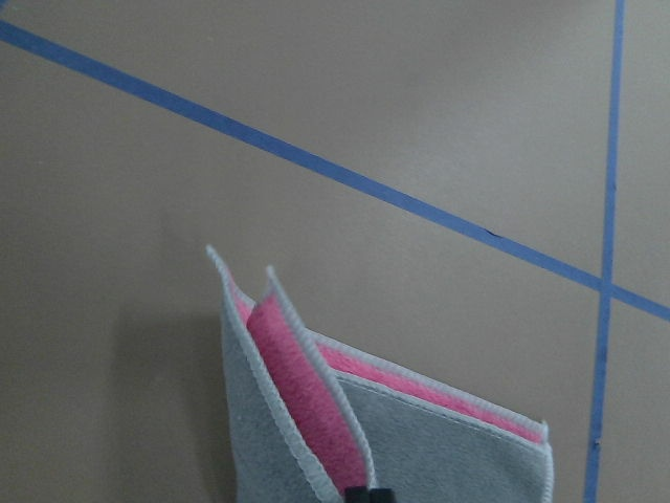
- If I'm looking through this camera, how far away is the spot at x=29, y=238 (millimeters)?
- That's 220 millimeters.
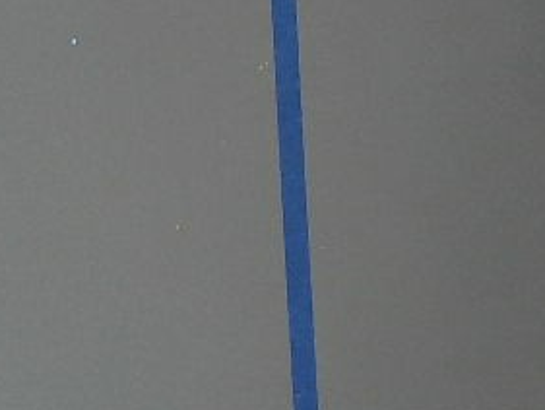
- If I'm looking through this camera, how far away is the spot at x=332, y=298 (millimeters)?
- That's 369 millimeters.
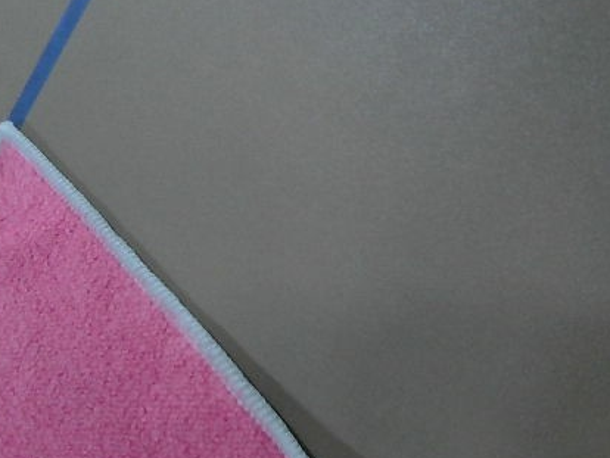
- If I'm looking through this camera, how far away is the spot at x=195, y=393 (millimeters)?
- That's 206 millimeters.
